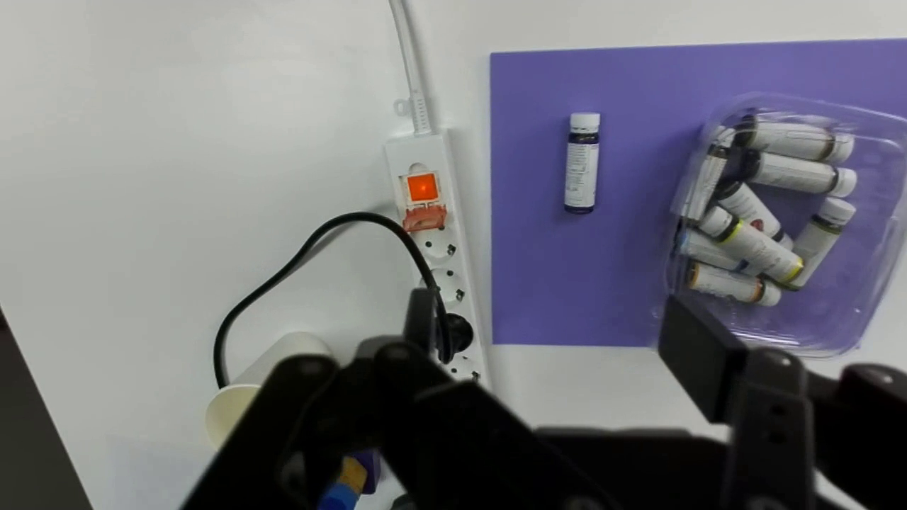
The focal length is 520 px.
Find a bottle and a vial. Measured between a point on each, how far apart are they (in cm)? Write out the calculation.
Bottle: pixel (817, 238), depth ~ 40.6 cm
Vial: pixel (584, 121), depth ~ 39.7 cm
Gap in the image plane ~ 20.5 cm
Depth gap = 40.6 - 39.7 = 0.9 cm
Total distance = sqrt(gap in the image plane**2 + depth gap**2) = sqrt(20.5**2 + 0.9**2) = 20.5 cm
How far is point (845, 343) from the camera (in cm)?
45.8
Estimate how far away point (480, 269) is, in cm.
47.0
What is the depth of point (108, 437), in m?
0.58
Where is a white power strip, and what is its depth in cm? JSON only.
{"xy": [417, 154], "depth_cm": 39.8}
